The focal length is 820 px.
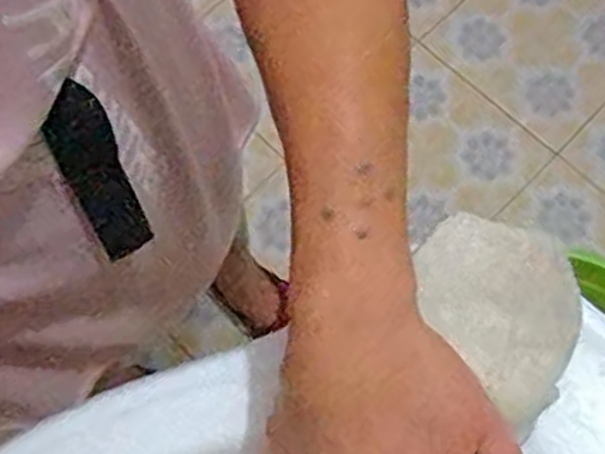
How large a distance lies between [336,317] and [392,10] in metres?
0.13

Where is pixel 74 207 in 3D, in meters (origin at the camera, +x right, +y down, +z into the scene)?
(-0.130, -0.012, 0.501)

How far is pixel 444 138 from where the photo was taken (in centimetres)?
35.6

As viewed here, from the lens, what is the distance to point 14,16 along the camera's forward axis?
28.8 centimetres

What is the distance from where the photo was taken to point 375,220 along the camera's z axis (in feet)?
1.08

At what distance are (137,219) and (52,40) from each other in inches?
9.79

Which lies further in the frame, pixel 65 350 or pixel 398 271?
pixel 65 350

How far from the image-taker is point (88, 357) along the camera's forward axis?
81.2 centimetres

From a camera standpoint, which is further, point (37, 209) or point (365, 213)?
point (37, 209)

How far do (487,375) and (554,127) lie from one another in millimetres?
114

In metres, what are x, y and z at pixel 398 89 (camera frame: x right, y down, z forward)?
(0.041, -0.059, 0.345)

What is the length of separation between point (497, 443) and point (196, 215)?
453mm

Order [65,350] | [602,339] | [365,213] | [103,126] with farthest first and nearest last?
[65,350], [103,126], [602,339], [365,213]

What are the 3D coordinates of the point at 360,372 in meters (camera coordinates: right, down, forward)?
(0.024, 0.057, 0.335)

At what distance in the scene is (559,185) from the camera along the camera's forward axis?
341 mm

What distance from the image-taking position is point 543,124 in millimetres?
352

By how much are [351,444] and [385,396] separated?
0.076ft

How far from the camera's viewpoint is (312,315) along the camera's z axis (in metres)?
0.34

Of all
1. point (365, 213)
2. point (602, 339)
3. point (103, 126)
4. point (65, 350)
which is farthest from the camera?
point (65, 350)

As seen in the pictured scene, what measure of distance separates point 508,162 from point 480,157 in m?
0.01

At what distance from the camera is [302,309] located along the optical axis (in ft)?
1.11

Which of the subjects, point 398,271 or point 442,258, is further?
point 442,258

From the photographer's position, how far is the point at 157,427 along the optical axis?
0.43 m
